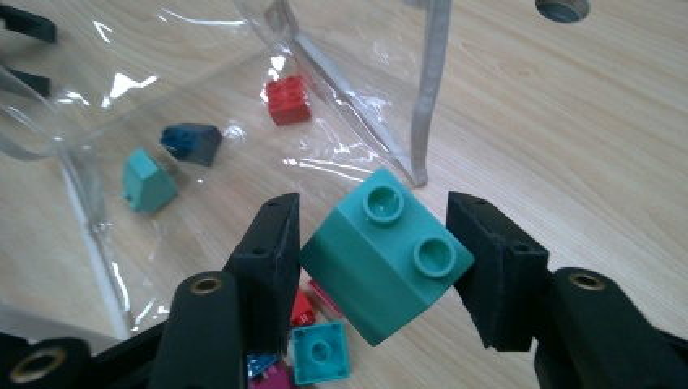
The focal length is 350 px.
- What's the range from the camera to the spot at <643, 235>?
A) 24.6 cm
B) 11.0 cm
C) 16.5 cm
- A
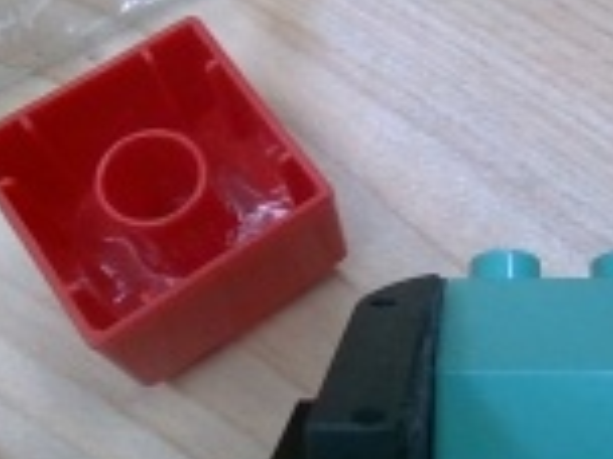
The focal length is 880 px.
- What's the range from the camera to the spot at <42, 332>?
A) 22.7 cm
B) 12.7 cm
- B
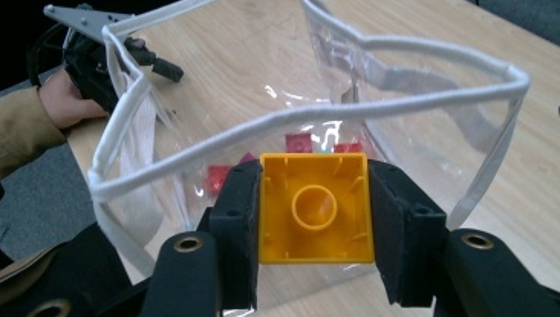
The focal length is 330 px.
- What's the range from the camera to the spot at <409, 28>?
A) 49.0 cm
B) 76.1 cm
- A
